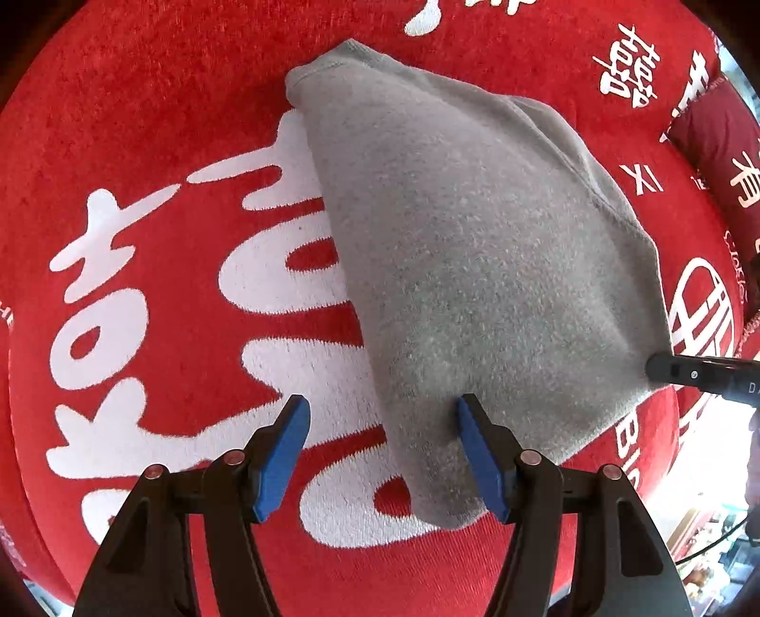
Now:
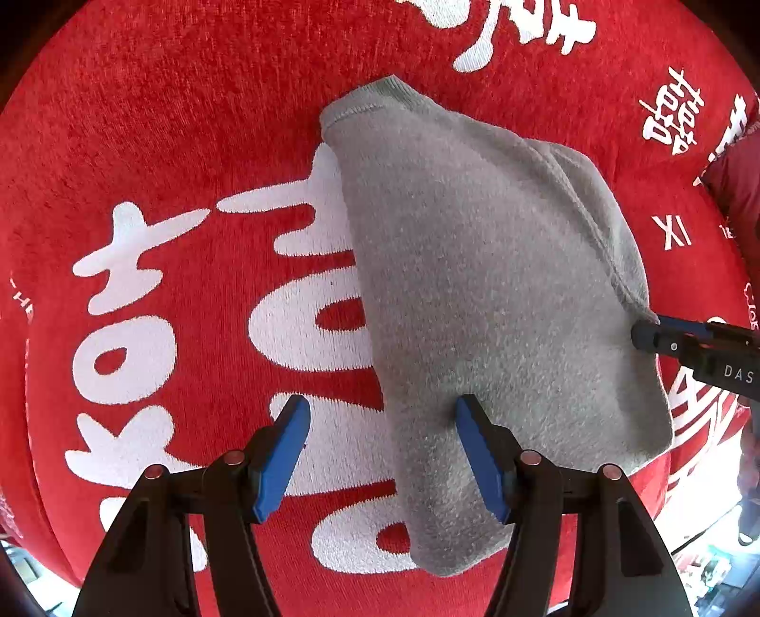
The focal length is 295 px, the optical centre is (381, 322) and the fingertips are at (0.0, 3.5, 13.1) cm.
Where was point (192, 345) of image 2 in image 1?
[164, 309]
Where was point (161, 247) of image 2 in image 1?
[133, 226]
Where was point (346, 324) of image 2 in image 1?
[317, 264]
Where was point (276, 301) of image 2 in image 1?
[245, 251]
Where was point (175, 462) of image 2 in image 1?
[150, 437]
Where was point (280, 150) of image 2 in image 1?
[246, 122]
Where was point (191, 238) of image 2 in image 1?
[162, 212]
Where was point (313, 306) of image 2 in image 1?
[282, 251]
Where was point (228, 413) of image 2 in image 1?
[200, 374]
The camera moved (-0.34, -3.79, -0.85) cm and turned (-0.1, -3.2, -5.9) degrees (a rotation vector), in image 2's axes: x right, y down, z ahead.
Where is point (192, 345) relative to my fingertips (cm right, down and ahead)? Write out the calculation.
In image 1: (164, 309)
Lens distortion: too large to triangulate
Depth by eye: about 16.4 cm
Right of the camera: about -12.4 cm
Down from the camera: about 1.5 cm
From the fingertips = (right, down, depth) - fingertips = (-12.4, 1.5, 16.4) - (0.0, 3.5, 13.1) = (-12.4, -2.0, 3.3) cm
Would closing now pinch that exact spot? no
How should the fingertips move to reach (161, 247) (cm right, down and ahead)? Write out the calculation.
In image 1: (133, 226)
Lens distortion: too large to triangulate
Depth by eye: about 18.5 cm
Right of the camera: about -18.0 cm
Down from the camera: about -6.1 cm
From the fingertips = (right, down, depth) - fingertips = (-18.0, -6.1, 18.5) - (0.0, 3.5, 13.1) = (-18.0, -9.6, 5.4) cm
Would closing now pinch that exact spot? no
